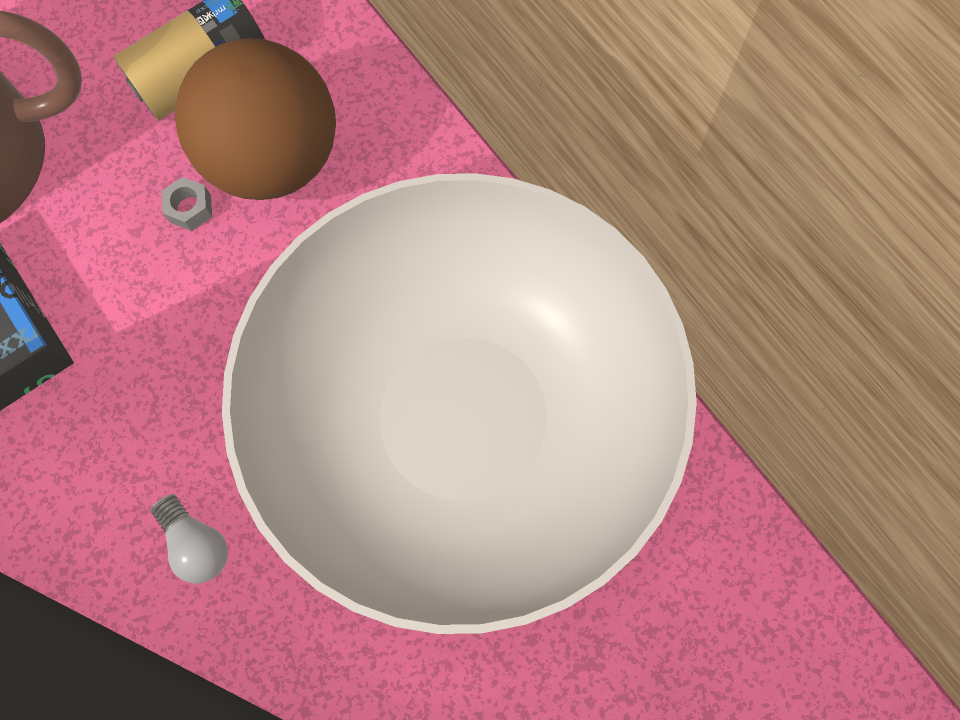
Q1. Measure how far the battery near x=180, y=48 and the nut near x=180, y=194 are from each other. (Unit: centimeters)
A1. 6.3

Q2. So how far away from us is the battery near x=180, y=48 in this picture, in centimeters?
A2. 41.4

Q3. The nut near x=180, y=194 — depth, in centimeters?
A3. 42.4

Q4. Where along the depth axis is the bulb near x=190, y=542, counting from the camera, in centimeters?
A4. 36.4

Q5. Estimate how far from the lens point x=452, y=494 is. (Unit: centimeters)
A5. 38.5

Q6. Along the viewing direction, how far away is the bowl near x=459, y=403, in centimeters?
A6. 39.5

